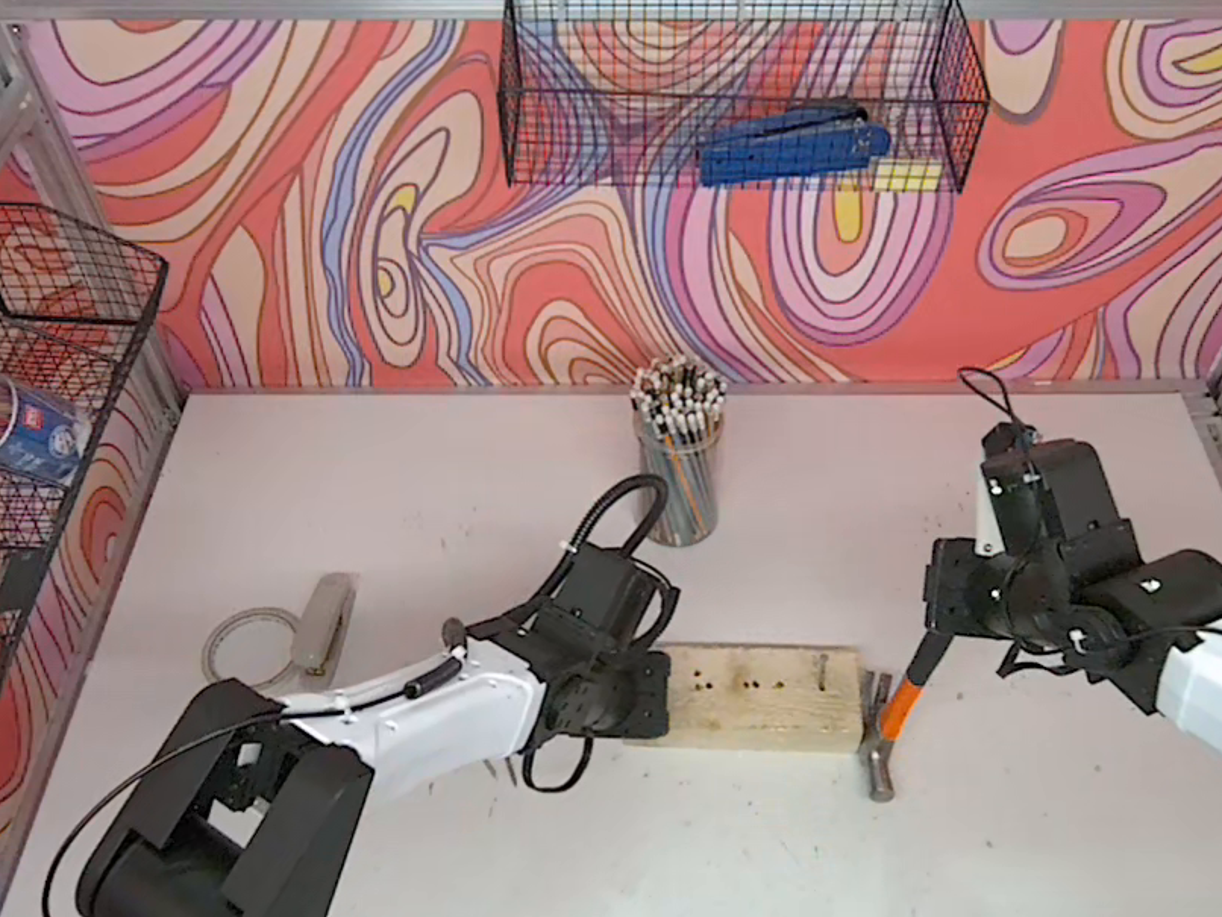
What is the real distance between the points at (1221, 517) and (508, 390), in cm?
76.5
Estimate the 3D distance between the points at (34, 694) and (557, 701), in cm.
59.7
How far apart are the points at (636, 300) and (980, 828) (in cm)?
62.7
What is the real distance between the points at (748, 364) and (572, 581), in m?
0.57
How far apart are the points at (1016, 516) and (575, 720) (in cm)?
30.5
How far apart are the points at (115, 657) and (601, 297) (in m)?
0.59
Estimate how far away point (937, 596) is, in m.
0.75
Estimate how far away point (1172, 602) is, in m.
0.58
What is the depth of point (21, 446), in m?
0.75
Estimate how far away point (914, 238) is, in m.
1.13
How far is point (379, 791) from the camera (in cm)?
54.4
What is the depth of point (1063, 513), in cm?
62.9
